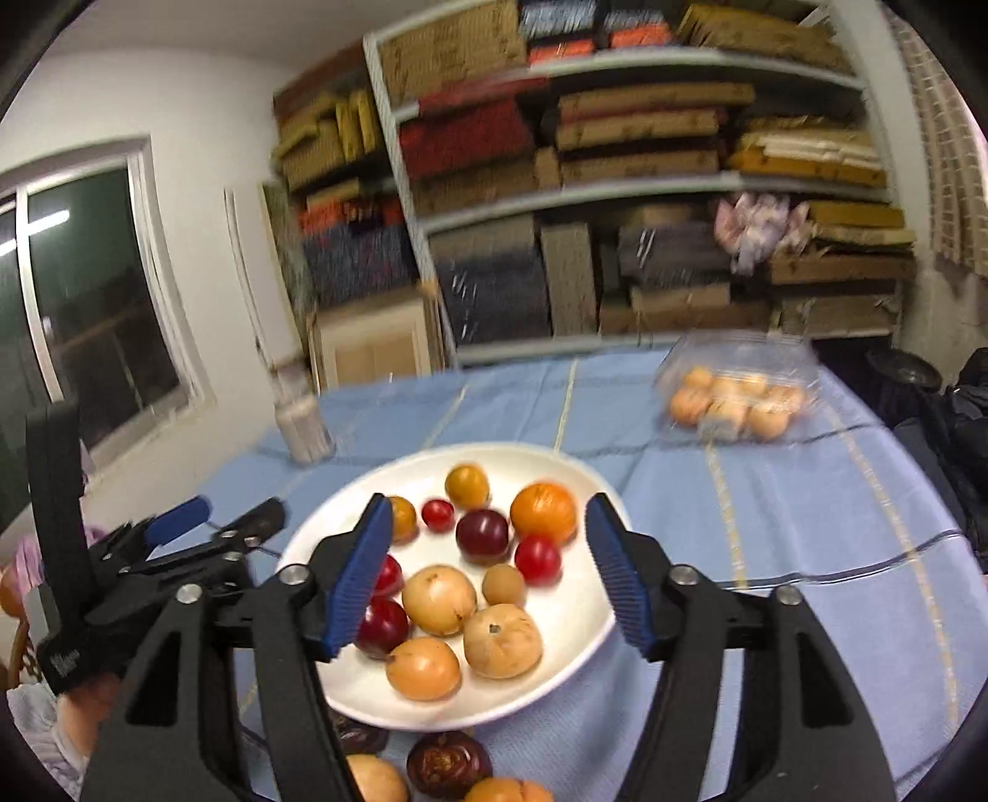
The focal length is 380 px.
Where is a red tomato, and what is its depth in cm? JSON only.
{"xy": [536, 555], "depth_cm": 22.4}
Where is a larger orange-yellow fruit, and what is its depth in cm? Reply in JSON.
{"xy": [543, 508], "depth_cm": 24.9}
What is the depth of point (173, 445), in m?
1.017
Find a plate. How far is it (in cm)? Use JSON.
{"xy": [574, 616], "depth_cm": 19.9}
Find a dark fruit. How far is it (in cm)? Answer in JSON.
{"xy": [481, 530], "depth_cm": 24.8}
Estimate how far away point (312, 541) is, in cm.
28.2
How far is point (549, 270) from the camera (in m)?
1.266
